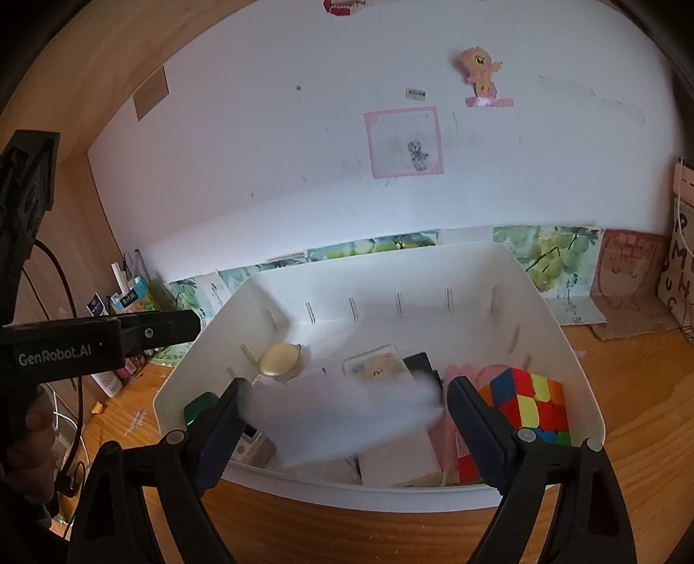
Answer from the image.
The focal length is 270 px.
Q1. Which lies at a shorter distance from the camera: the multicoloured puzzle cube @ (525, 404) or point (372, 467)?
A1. The multicoloured puzzle cube @ (525, 404) is in front.

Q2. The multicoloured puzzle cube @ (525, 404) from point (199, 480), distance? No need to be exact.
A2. Just about 146 mm.

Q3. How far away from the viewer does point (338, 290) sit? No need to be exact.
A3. 327 mm, roughly.

